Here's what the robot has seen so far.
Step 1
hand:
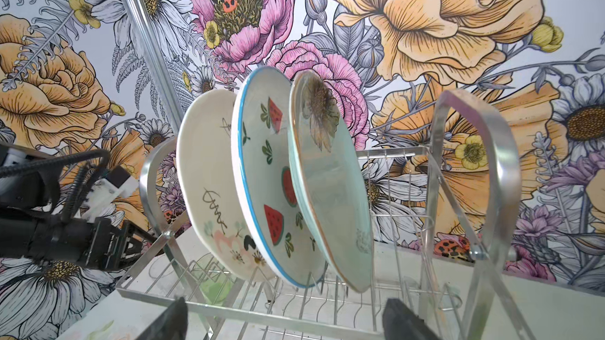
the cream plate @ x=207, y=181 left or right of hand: left
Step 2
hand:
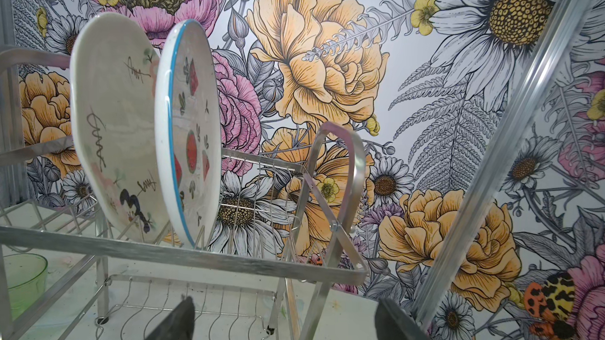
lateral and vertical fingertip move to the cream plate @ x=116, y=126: 5.7 inches left / 1.3 inches up
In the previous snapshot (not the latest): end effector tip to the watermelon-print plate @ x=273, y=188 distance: 5.0 inches
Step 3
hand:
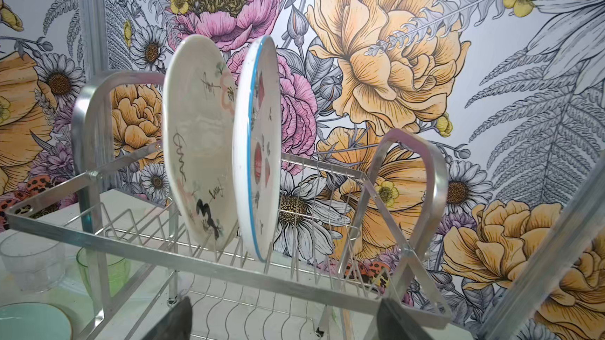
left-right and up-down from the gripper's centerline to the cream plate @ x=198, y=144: 3.2 inches left / 0.4 inches up
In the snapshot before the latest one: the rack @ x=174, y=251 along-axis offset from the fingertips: 1.9 inches
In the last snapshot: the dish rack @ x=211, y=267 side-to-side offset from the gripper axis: 1.8 inches left
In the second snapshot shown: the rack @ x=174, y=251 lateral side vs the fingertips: left
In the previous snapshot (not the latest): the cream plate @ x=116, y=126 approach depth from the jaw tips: 5.6 inches
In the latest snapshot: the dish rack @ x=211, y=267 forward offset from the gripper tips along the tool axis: 1.9 inches
